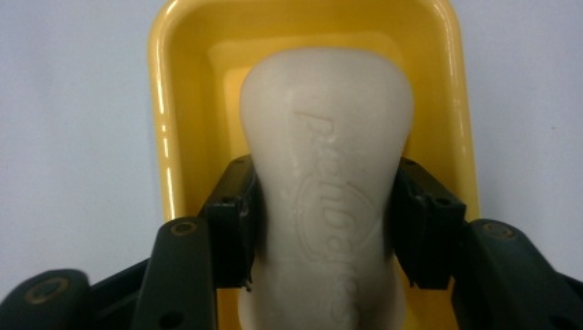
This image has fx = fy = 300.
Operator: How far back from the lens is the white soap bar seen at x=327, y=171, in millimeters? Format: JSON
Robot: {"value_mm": 68}
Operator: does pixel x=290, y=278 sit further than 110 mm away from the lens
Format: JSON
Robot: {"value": false}
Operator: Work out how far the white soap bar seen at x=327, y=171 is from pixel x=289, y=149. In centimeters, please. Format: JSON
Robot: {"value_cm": 1}
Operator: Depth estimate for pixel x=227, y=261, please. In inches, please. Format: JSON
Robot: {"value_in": 3}
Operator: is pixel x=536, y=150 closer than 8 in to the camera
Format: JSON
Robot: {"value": true}
